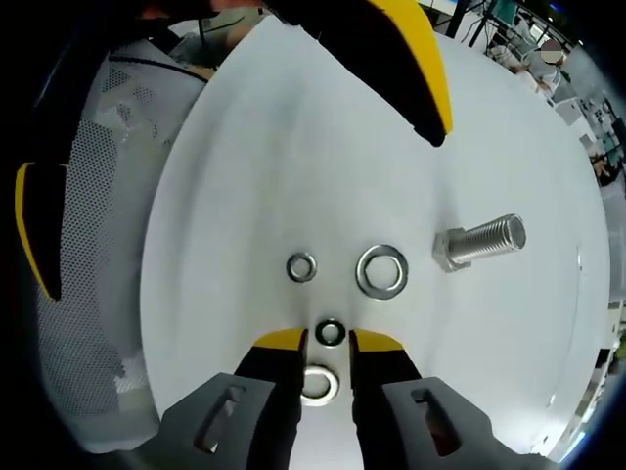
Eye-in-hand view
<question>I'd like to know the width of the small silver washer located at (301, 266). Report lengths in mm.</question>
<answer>~18 millimetres</answer>
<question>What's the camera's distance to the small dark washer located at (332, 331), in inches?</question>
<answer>~4.7 inches</answer>
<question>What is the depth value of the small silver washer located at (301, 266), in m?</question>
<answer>~0.129 metres</answer>
